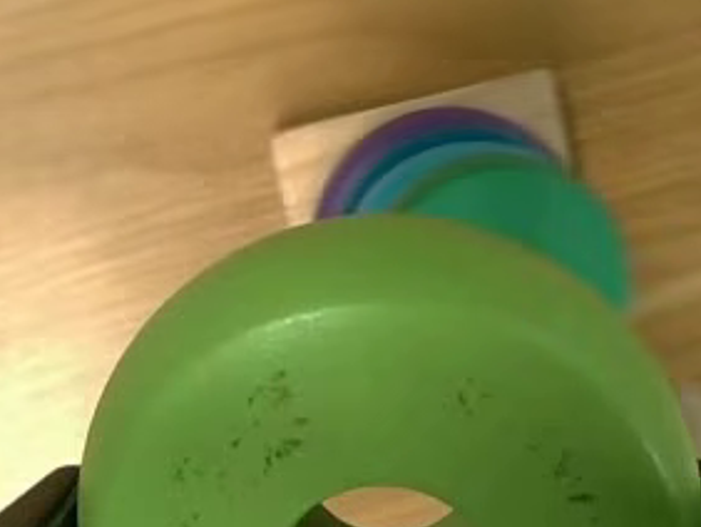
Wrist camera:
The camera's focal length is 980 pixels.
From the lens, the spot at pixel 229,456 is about 3.1 in away.
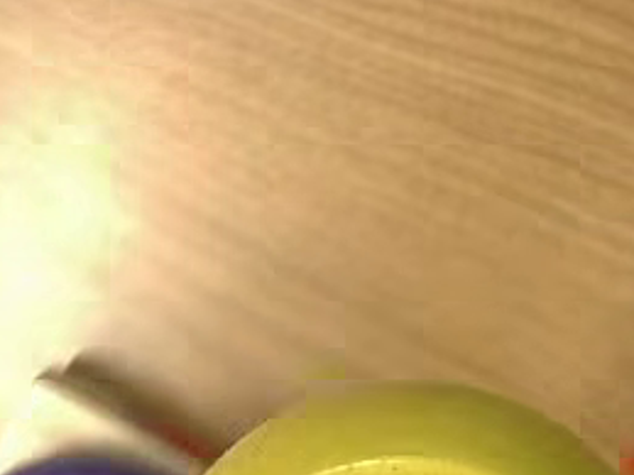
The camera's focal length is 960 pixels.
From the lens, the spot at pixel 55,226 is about 10.5 in away.
